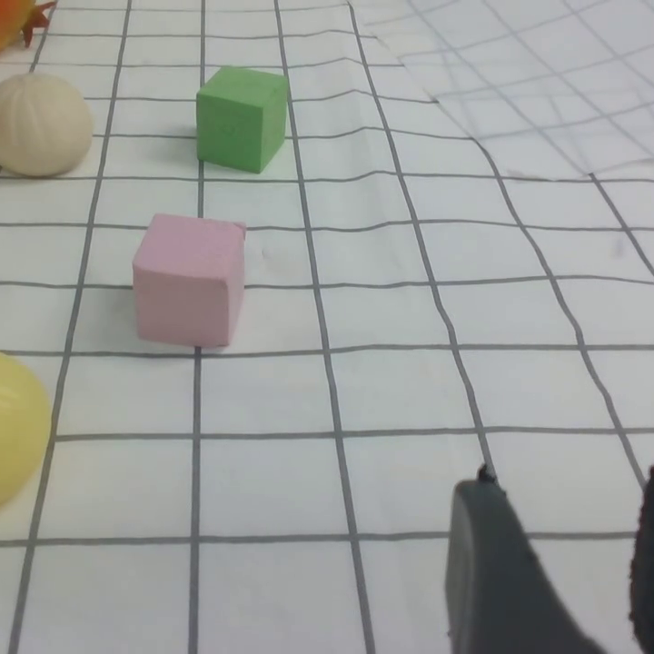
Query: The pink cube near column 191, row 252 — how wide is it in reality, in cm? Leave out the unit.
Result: 4.0
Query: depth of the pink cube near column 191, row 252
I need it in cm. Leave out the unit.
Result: 29.6
